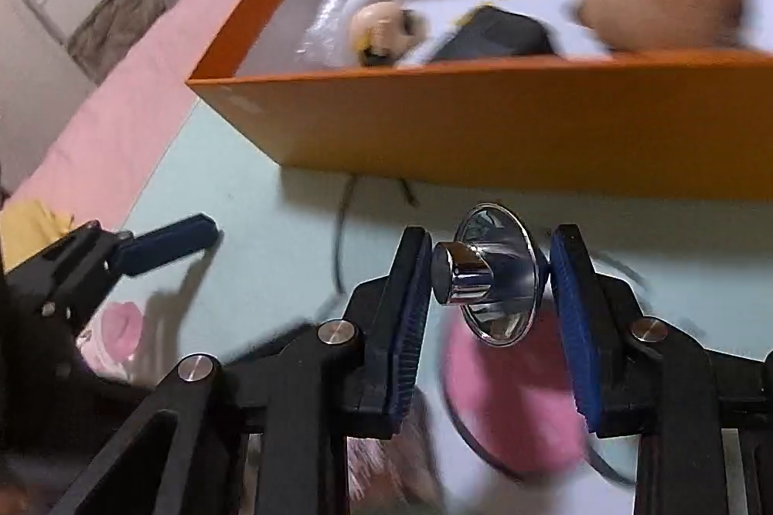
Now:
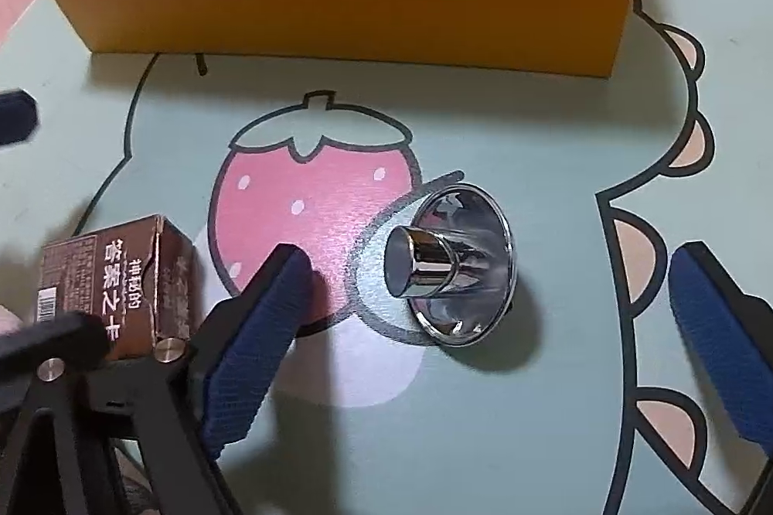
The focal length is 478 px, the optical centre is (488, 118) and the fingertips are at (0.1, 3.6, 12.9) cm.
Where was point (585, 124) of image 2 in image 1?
out of view
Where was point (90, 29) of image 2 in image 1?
[274, 147]
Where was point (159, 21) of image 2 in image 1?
[354, 151]
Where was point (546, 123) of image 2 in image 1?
out of view
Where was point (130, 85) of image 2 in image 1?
[330, 210]
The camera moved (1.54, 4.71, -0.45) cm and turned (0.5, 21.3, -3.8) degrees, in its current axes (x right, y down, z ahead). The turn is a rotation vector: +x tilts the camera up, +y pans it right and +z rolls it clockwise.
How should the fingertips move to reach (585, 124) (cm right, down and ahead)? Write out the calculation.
In image 1: out of view, so can't triangulate
Depth ≈ 14.5 cm
Right of the camera = (x - centre x) × depth / focal length = (585 - 488) × 14.5 / 478 = 2.9 cm
Down from the camera = (y - centre y) × depth / focal length = (124 - 118) × 14.5 / 478 = 0.2 cm
Offset = (right, down, depth) - fingertips = (2.9, 0.2, 14.5) - (0.1, 3.6, 12.9) = (2.8, -3.4, 1.6) cm
Between the fingers? no
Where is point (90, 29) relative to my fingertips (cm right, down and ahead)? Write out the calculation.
In image 1: (274, 147)
Lens distortion: too large to triangulate
Depth ≈ 15.7 cm
Right of the camera ≈ -18.0 cm
Down from the camera ≈ -4.0 cm
Offset = (right, down, depth) - fingertips = (-18.0, -4.0, 15.7) - (0.1, 3.6, 12.9) = (-18.1, -7.6, 2.8) cm
Between the fingers? no
